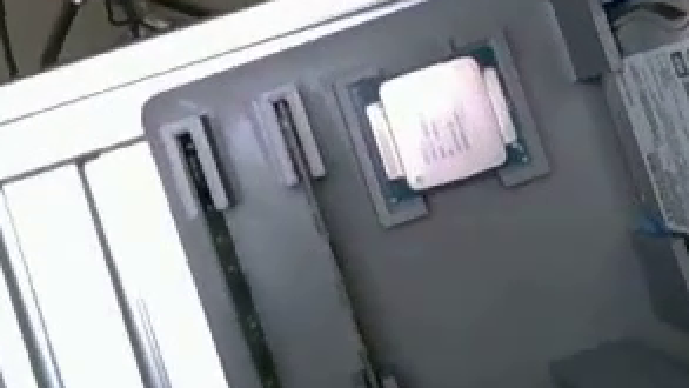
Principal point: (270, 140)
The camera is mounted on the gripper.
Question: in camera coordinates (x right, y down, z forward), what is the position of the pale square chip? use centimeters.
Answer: (6.5, -0.4, 33.8)

